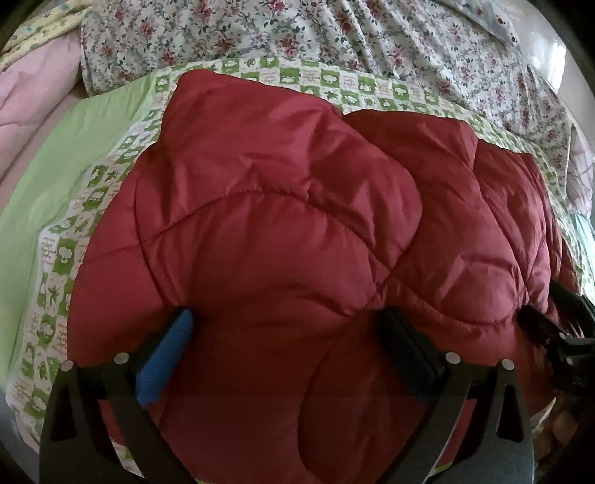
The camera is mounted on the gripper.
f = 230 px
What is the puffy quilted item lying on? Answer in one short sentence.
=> It is lying on a green and white patterned cloth.
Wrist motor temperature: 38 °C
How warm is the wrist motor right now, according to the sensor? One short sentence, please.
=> The wrist motor is at 38 °C.
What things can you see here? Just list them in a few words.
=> Red quilted item, patterned fabrics, black gripper jaws
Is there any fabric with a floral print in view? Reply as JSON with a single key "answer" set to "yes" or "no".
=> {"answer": "yes"}
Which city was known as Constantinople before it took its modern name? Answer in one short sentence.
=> Istanbul was formerly known as Constantinople.
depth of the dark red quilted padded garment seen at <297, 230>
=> 10.1 cm
